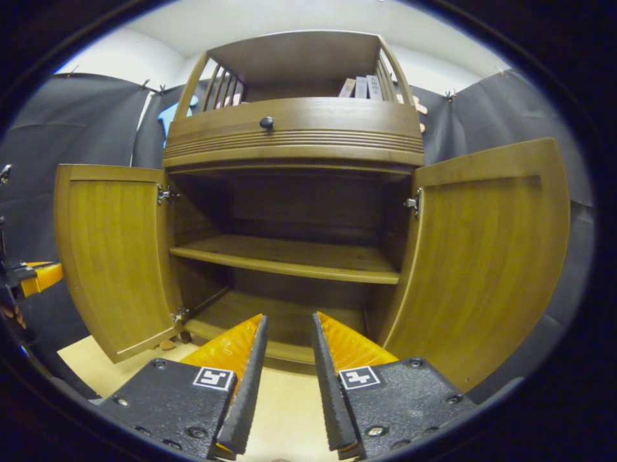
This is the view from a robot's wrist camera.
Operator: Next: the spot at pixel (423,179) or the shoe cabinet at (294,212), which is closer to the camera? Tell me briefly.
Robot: Should be the spot at pixel (423,179).
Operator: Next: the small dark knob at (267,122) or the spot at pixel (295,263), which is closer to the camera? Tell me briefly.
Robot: Should be the small dark knob at (267,122).
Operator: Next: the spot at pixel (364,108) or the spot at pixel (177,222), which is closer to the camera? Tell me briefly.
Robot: Should be the spot at pixel (364,108).
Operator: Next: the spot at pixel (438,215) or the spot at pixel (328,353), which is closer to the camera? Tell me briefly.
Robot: Should be the spot at pixel (328,353).
